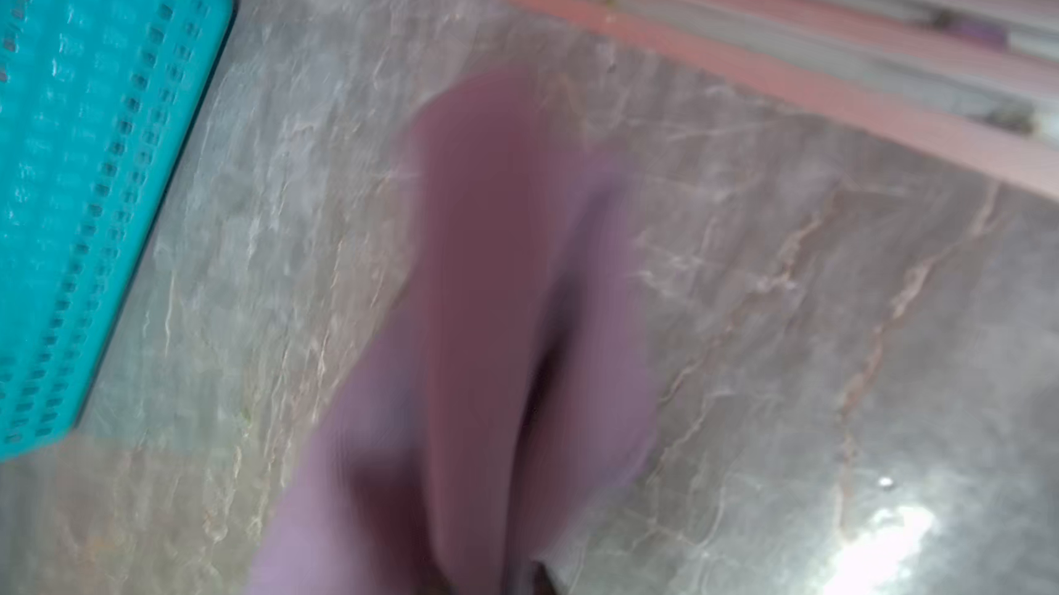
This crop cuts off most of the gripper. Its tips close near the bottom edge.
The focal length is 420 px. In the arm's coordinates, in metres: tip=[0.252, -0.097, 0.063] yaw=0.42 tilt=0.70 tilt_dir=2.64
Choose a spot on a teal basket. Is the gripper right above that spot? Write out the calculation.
Teal basket: at (50, 90)
Spot straight below the gripper: (540, 530)
Offset right in the picture ≈ -0.190 m
Offset up in the picture ≈ 0.159 m
Picture right, in the arm's axes = (cos(yaw), sin(yaw)) = (cos(0.42), sin(0.42)) = (0.913, 0.408)
Picture up, in the arm's axes = (-sin(yaw), cos(yaw)) = (-0.408, 0.913)
Move = offset right · picture right + offset up · picture up = -0.190 · (0.913, 0.408) + 0.159 · (-0.408, 0.913) = (-0.238, 0.068) m
Target = tip + move = (0.252, -0.097) + (-0.238, 0.068) = (0.014, -0.029) m
Distance to move = √((-0.238)² + 0.068²) = 0.248 m
Lined up (within 0.02 m)? 0.248 ≥ 0.02, so no
